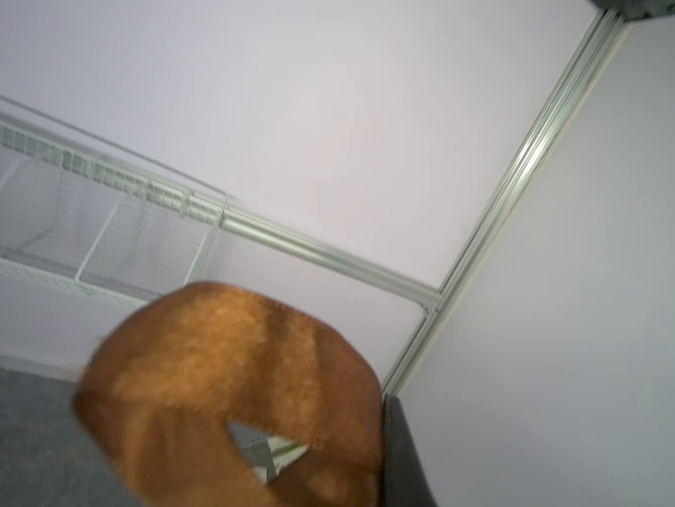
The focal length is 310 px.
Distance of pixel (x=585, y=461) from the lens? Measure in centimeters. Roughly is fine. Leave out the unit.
32

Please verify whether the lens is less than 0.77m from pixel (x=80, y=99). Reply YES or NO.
YES

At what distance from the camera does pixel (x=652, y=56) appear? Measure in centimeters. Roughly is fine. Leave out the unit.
39

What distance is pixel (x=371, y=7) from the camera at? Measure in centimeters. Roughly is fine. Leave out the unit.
44

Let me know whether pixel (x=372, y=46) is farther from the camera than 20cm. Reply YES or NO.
YES

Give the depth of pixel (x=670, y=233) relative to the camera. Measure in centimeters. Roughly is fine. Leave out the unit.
31

